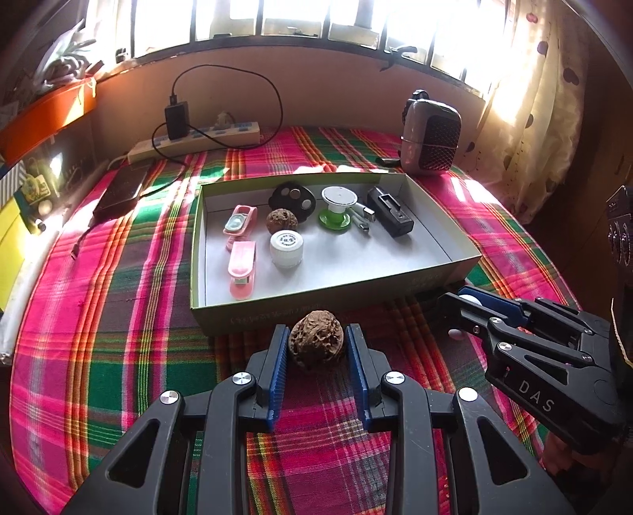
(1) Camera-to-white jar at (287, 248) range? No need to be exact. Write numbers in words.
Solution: One hundred eighty-six millimetres
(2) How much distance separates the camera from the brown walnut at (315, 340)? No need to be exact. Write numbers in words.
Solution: One hundred one millimetres
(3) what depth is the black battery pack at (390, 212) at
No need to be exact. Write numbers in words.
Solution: Two hundred thirty-eight millimetres
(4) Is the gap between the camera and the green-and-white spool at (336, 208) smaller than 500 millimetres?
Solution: Yep
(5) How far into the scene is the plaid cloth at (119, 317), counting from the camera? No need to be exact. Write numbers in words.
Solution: One hundred forty-six millimetres
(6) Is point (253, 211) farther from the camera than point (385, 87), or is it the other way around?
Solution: Point (385, 87)
